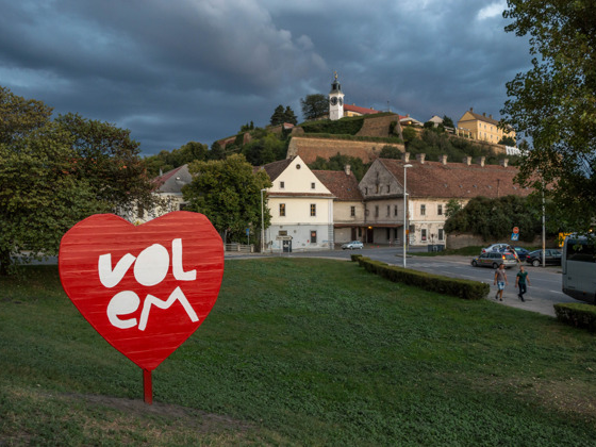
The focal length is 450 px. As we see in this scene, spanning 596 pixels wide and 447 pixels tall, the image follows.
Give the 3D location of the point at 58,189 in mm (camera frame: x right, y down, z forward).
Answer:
(-10365, -1448, 19409)

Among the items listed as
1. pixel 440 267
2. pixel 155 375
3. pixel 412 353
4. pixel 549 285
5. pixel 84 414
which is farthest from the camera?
pixel 440 267

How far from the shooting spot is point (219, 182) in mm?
50731

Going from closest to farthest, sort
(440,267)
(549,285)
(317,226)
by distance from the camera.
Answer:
(549,285) < (440,267) < (317,226)

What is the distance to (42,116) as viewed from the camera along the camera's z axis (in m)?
21.7

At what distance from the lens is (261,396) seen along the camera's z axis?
880cm

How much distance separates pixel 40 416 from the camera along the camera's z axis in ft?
17.5

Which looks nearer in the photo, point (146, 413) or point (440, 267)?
point (146, 413)

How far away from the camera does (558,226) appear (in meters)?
8.85

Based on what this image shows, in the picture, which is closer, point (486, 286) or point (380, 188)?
point (486, 286)

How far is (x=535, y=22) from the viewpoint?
28.6 ft

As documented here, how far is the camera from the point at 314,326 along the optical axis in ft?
53.6

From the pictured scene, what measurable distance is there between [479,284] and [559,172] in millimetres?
13093

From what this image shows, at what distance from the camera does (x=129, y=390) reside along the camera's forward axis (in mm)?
7853

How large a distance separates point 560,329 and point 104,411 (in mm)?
15474

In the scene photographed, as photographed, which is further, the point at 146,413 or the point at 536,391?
the point at 536,391

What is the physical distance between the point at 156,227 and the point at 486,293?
18.1 meters

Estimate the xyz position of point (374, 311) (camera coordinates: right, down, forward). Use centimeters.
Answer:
(318, 368, 1910)

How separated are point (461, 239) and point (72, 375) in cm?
4972

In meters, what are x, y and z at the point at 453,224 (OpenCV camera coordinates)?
(17.80, 0.06, 52.33)

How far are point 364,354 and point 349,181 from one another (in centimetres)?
6145

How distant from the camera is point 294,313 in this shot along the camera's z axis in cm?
1858

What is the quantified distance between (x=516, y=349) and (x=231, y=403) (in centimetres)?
971
